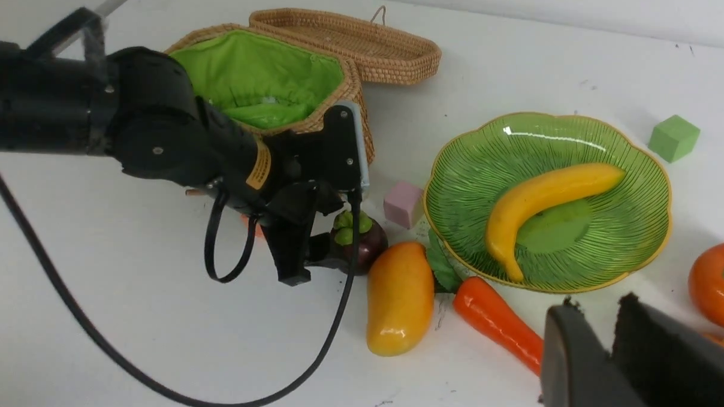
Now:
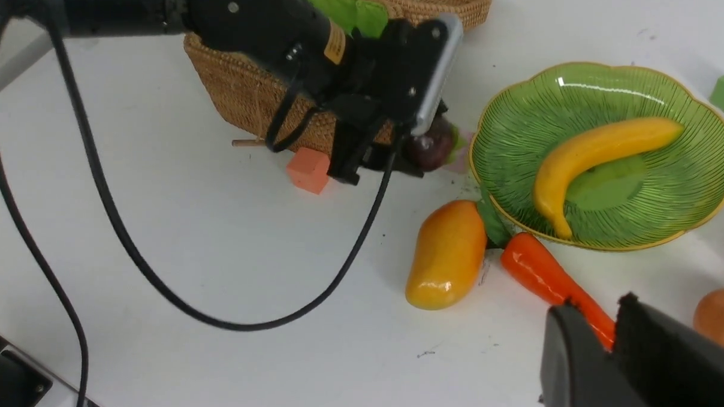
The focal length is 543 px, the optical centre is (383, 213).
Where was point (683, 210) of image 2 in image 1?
[628, 251]
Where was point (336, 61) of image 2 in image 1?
moved
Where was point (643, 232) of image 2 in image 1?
[591, 273]
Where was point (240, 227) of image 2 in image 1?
[193, 277]
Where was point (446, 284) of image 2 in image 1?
[402, 330]
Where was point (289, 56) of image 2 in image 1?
moved
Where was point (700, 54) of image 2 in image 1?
[637, 104]
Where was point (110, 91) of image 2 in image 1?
hidden
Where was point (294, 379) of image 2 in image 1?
out of view
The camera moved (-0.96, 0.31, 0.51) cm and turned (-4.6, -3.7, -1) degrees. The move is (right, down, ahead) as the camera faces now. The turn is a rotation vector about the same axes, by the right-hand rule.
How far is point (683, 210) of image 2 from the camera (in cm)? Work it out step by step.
Match in image 1: (628, 251)
Lens distortion: small
With the camera's turn undone = (628, 251) rotated by (4.6, 3.7, 1) degrees = (670, 213)
Shift in x = 670 - 683 = -13 px
Pixels from centre = 670 - 383 = 287 px
Depth = (focal length * move right - pixels from centre * move ahead) / shift = (543 * (-0.96) - 287 * 0.51) / (-13) = (-521.28 - 146.37) / (-13) = -667.65 / (-13) = 51.4 cm
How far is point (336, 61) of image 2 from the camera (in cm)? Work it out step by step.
Match in image 1: it moved, so can't triangulate
Depth by eye ~ 39.0 cm
